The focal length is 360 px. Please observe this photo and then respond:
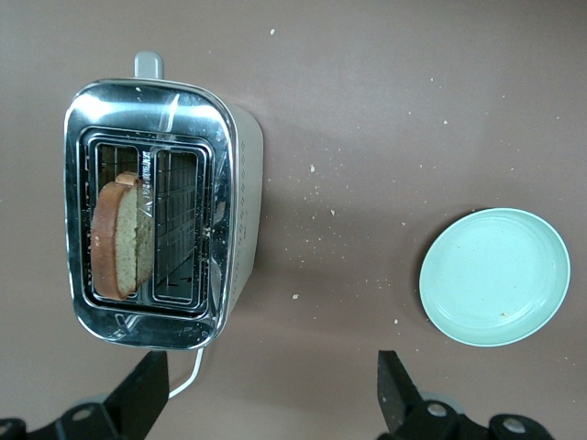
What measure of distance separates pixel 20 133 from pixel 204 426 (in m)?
0.517

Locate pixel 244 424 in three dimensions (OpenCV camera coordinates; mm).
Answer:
(-84, 325, 570)

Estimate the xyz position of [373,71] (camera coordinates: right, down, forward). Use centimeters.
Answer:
(9.8, -19.4, 44.8)

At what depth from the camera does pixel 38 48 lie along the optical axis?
1.504 feet

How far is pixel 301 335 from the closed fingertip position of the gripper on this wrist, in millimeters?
383

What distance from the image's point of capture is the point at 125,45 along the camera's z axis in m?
0.454

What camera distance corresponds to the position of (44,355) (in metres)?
0.557

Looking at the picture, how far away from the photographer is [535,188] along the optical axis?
0.470 meters

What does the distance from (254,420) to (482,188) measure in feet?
1.613

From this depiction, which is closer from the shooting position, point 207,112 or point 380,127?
point 207,112

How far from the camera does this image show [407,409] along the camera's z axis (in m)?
0.112

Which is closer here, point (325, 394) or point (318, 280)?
point (318, 280)

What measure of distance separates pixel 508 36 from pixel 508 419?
0.484 m

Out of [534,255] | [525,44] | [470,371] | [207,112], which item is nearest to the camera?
[207,112]

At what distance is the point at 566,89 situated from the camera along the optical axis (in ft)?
1.451

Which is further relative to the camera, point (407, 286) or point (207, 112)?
point (407, 286)

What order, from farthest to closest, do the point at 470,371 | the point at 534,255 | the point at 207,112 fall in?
the point at 470,371, the point at 534,255, the point at 207,112

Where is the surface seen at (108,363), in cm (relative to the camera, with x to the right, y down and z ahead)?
(-29.7, 22.0, 55.6)

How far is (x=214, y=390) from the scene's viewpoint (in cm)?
55.9

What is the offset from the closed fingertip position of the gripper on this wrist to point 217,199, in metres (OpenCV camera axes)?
(-0.058, -0.084, 0.142)

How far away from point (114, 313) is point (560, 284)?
1.815ft

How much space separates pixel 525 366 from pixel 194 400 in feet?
1.673

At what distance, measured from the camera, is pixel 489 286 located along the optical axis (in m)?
0.498

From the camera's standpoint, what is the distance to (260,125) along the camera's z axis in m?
0.469

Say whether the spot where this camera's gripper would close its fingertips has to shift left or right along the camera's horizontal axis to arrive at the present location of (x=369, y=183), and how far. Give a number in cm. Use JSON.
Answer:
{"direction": "right", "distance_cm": 10.8}

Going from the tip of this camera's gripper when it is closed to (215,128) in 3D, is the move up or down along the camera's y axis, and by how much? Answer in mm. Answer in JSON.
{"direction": "up", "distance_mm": 141}
